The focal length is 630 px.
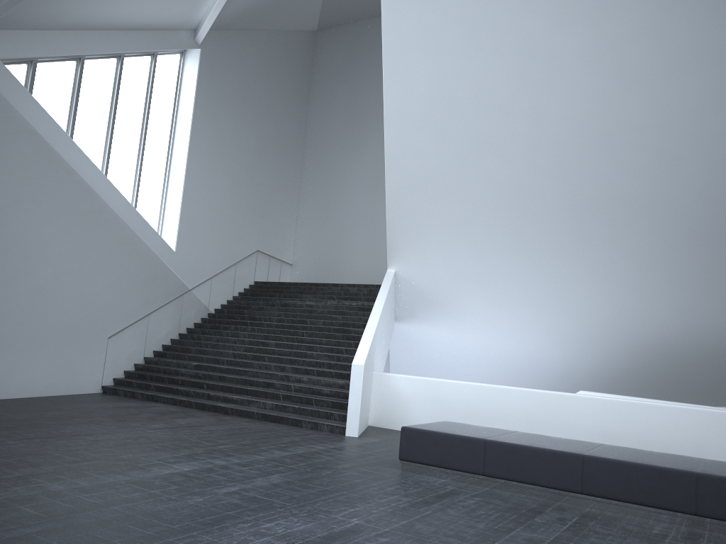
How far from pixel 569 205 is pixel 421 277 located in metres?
5.17

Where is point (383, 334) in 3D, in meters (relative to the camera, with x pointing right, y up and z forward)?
(0.47, -1.47, 14.71)

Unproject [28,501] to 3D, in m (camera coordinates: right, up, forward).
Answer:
(-2.83, -1.94, 5.31)

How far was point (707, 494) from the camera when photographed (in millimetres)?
6438

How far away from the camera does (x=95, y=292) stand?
14105 millimetres

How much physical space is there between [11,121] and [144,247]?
479 cm

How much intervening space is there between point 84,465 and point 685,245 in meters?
10.3

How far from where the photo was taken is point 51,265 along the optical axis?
12.8 meters

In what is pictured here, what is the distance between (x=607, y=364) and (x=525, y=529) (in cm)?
979

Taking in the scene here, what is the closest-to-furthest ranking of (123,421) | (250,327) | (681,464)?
(681,464)
(123,421)
(250,327)

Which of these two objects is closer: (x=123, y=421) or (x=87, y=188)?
(x=123, y=421)

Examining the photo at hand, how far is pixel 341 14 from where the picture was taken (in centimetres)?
2433

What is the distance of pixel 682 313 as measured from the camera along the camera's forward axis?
40.7 ft

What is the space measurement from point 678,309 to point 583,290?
74.2 inches

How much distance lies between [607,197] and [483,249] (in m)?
3.44

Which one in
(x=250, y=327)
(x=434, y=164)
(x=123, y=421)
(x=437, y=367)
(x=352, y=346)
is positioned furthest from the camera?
(x=437, y=367)

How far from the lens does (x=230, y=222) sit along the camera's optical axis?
20.2 metres

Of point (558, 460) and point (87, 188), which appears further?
point (87, 188)

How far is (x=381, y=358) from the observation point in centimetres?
1462

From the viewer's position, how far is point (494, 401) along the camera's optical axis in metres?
11.6

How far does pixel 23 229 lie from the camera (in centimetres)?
1202

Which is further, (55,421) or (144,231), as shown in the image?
(144,231)

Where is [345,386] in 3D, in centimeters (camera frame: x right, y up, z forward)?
(-36, -234, 1287)
